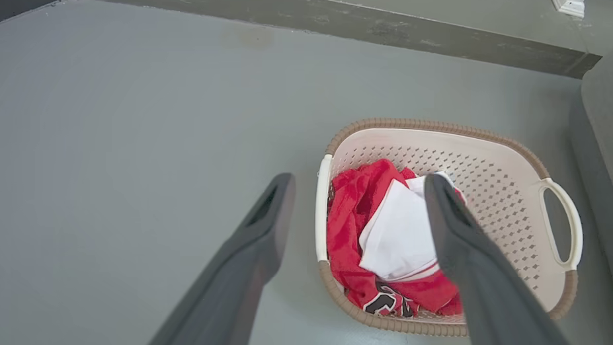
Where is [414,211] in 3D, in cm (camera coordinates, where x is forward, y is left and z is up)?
(39.7, -13.6, -4.9)

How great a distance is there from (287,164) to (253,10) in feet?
0.989

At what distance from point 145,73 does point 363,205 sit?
404mm

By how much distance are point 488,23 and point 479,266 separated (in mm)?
678

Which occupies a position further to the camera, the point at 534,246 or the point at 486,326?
the point at 534,246

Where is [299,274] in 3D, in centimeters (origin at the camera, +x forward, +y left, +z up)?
(42.5, 0.8, -13.2)

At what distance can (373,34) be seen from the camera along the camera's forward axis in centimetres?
60.4

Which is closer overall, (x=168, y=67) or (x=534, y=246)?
(x=534, y=246)

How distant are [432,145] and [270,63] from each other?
1.050 ft

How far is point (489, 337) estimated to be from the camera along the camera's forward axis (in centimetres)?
5.9

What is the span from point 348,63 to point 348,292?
0.410m

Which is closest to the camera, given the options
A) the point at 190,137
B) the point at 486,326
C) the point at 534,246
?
the point at 486,326

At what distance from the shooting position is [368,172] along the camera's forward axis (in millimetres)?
409

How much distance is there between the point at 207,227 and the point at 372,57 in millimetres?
419

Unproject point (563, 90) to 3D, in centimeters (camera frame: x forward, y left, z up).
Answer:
(62.1, -55.2, 17.8)

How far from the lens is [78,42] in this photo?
1.819ft

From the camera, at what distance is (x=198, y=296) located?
71 millimetres

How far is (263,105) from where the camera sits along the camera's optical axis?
0.533 metres

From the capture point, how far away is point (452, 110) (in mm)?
566

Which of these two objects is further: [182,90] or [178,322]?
[182,90]

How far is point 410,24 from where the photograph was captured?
0.577 m

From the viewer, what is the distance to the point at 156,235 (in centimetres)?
43.4

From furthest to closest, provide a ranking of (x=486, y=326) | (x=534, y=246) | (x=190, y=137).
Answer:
(x=190, y=137) → (x=534, y=246) → (x=486, y=326)
